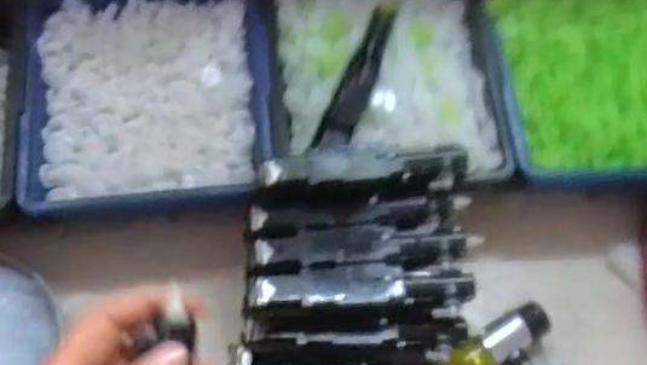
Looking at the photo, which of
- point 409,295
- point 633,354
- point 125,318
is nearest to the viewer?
point 125,318

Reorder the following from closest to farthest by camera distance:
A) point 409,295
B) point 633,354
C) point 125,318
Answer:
point 125,318 < point 409,295 < point 633,354

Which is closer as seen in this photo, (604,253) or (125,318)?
(125,318)

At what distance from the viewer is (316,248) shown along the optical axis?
0.392 metres

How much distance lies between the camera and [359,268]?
0.383 meters

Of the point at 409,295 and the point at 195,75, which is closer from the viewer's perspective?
the point at 409,295

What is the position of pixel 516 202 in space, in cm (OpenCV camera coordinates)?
(13.4, 1.4, 49.5)

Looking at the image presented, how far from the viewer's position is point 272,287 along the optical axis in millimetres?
377

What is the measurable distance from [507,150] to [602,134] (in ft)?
0.223

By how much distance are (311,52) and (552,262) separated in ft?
0.680

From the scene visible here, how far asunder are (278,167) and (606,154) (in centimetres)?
20.8

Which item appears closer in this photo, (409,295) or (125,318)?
(125,318)

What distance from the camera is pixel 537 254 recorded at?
0.463m

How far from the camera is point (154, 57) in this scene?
46.9 centimetres

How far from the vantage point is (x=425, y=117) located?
1.482 ft

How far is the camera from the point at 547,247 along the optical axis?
46.7 cm

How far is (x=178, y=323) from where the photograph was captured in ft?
0.896

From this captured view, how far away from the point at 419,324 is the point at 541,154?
0.145 m

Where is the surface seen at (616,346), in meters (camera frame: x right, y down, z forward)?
(0.177, 0.099, 0.426)

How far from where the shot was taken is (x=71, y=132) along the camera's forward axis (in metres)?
0.449

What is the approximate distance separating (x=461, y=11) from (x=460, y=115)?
80 mm

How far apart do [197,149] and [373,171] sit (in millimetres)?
114

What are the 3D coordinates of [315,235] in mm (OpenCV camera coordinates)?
(-5, 29, 398)
